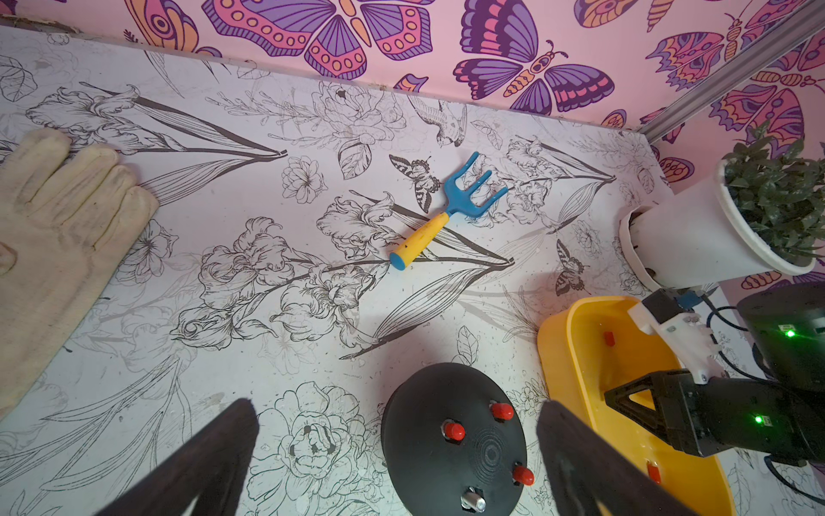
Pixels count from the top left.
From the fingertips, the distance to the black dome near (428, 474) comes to 5.4 in.
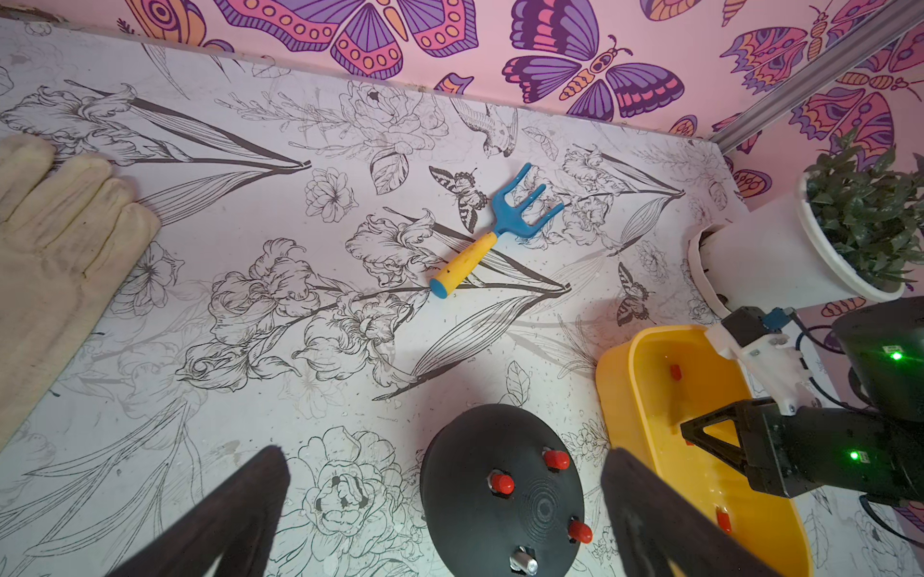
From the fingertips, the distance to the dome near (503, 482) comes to 4.8 in.
